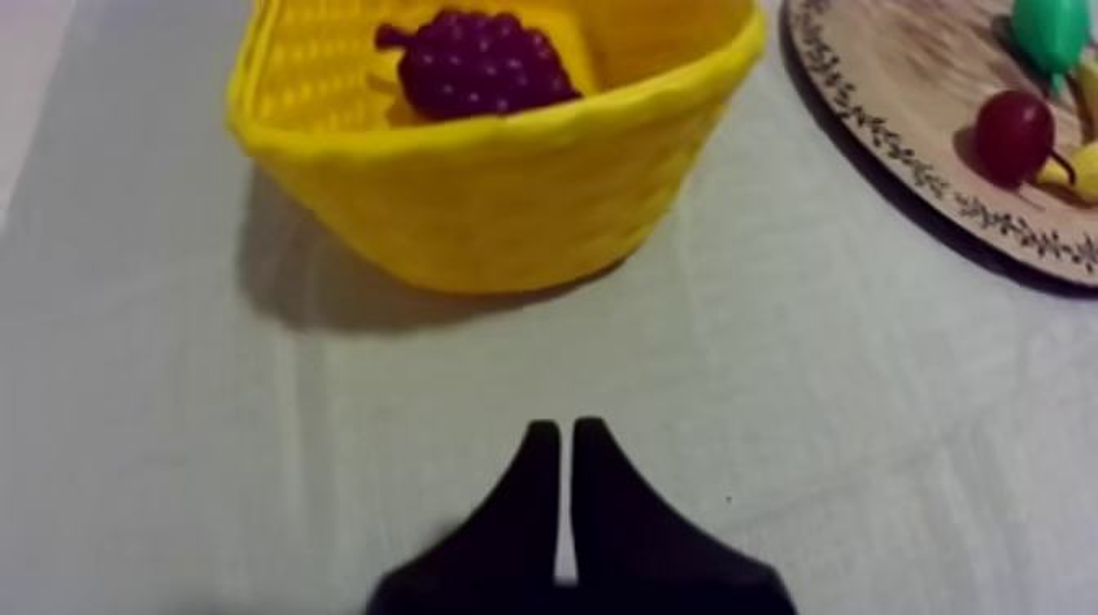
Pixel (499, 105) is 4.1 centimeters above the table.
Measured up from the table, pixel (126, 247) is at 0.0 centimeters.
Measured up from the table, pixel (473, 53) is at 5.1 centimeters.
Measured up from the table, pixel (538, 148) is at 10.9 centimeters.
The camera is 24.3 centimeters above the table.
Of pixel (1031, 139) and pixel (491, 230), pixel (491, 230) is higher.
